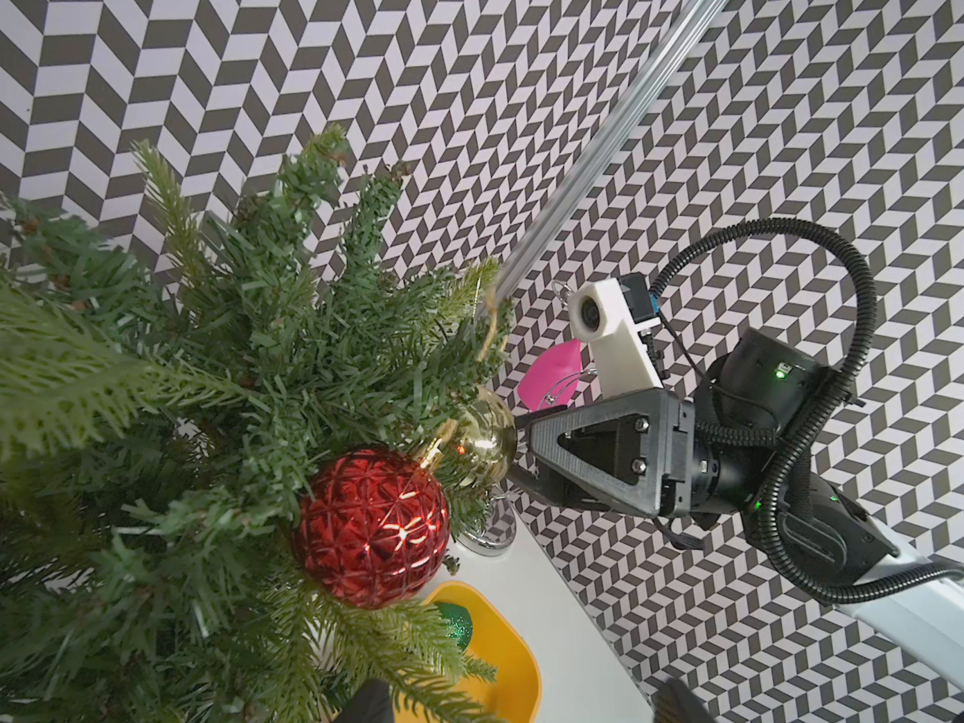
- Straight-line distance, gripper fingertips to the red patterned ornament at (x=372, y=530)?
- ~68 mm
